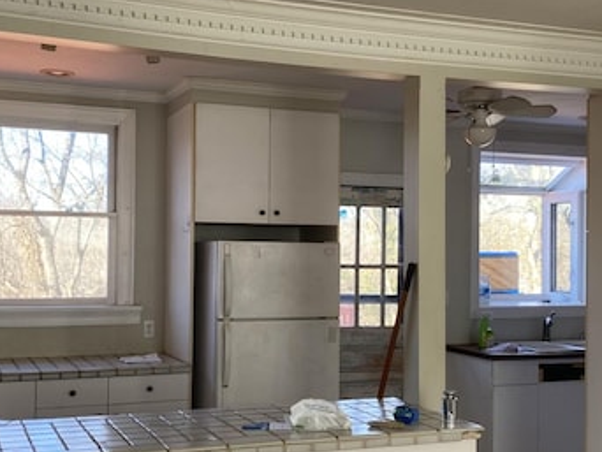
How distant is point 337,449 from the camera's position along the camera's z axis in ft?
9.08

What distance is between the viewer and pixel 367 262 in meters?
5.55

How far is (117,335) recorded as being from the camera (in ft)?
15.9

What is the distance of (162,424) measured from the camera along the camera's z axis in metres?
2.84

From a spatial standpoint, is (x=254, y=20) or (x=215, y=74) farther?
(x=215, y=74)

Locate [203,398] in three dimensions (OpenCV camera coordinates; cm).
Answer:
(-54, 95, 456)

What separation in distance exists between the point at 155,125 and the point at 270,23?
2.06 m

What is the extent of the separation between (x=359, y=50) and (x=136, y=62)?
53.6 inches

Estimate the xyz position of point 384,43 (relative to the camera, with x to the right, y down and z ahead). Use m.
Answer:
(0.33, -0.71, 3.28)

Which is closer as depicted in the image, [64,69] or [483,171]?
[64,69]

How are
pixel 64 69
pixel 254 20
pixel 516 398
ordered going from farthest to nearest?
pixel 516 398 → pixel 64 69 → pixel 254 20

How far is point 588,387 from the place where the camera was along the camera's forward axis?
4.12 meters

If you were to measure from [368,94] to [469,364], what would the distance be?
186 cm

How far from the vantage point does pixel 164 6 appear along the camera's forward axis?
2.95m

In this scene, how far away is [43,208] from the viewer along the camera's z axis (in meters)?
4.77

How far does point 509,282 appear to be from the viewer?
20.2 ft

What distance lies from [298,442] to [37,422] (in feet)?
3.01

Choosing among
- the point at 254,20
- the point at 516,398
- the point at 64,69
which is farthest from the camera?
the point at 516,398

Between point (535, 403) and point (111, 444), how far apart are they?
3404 millimetres

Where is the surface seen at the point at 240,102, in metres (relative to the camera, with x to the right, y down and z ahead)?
(-0.34, -0.68, 4.64)

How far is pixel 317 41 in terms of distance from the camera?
3.18 m

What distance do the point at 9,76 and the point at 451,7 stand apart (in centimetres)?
253
